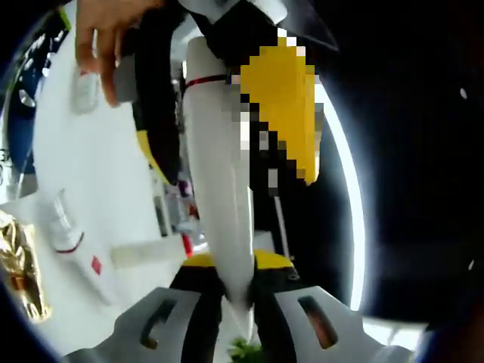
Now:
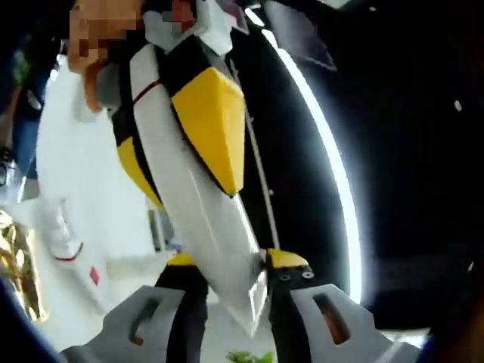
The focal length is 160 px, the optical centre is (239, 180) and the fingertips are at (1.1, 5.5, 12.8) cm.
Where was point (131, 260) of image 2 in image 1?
[136, 247]
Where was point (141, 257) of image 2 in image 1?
[146, 243]
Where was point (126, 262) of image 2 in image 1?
[131, 248]
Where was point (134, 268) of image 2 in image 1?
[139, 255]
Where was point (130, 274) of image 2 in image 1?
[135, 261]
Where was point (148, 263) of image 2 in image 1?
[153, 248]
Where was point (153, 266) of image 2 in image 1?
[159, 251]
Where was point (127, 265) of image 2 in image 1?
[132, 252]
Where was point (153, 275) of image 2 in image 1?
[158, 261]
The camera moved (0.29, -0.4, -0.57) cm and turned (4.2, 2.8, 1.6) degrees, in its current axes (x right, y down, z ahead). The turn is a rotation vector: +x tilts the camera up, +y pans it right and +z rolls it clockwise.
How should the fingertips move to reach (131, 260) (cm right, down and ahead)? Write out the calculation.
In image 1: (136, 247)
Lens distortion: too large to triangulate
Depth: about 17.4 cm
Right of the camera: about -15.9 cm
Down from the camera: about 11.9 cm
Offset = (right, down, depth) - fingertips = (-15.9, 11.9, 17.4) - (1.1, 5.5, 12.8) = (-17.0, 6.4, 4.6) cm
Between the fingers? no
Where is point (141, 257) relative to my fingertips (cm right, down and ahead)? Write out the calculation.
In image 1: (146, 243)
Lens distortion: too large to triangulate
Depth: about 18.5 cm
Right of the camera: about -14.7 cm
Down from the camera: about 11.6 cm
Offset = (right, down, depth) - fingertips = (-14.7, 11.6, 18.5) - (1.1, 5.5, 12.8) = (-15.8, 6.1, 5.7) cm
Between the fingers? no
